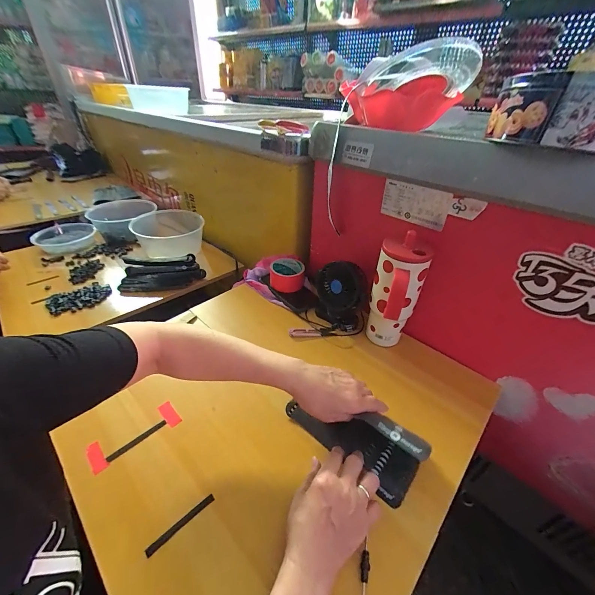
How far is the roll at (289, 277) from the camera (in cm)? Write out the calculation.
Edges: (269, 275), (304, 275)
True size ≈ 9.0 cm
Size in pixels = 304 - 269 = 35 px
Focal length ≈ 290 px
Distance from the camera = focal length × true size / size in pixels = 290 × 9.0 / 35 = 74.6 cm
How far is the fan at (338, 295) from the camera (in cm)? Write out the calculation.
Edges: (341, 260), (341, 329)
True size ≈ 14.9 cm
Size in pixels = 329 - 260 = 69 px
Distance from the camera = focal length × true size / size in pixels = 290 × 14.9 / 69 = 62.6 cm
